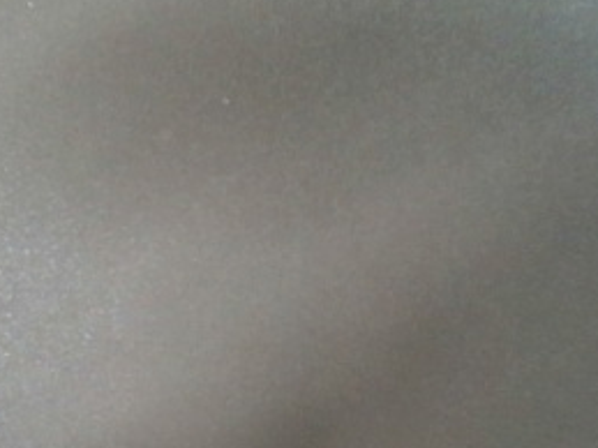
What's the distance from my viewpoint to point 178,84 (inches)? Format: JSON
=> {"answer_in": 6.4}
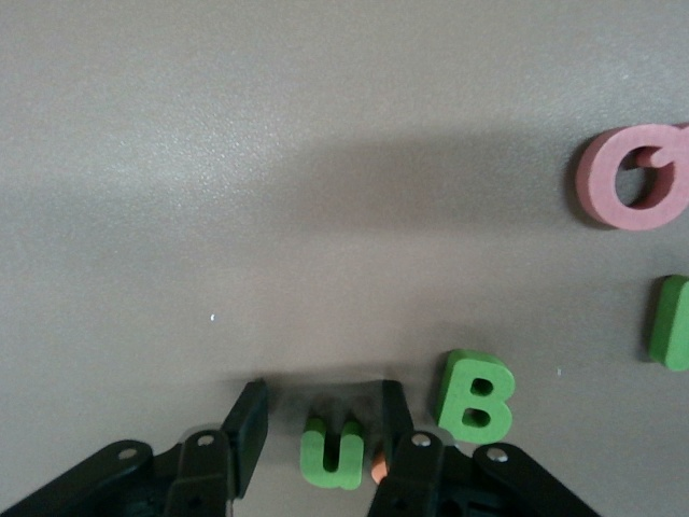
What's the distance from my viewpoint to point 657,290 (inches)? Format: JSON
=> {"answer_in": 5.5}
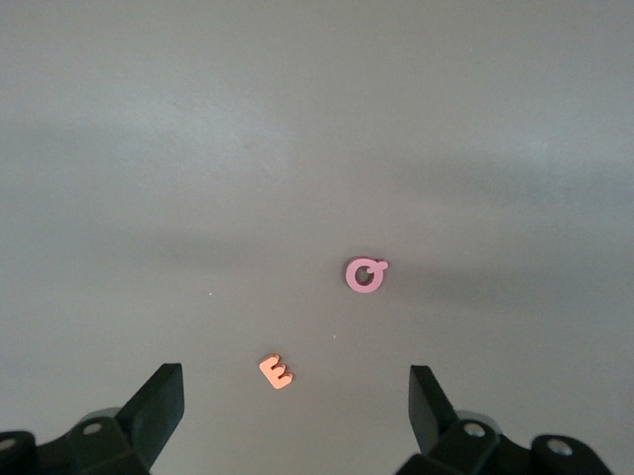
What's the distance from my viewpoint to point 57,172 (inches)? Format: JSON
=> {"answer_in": 13.9}
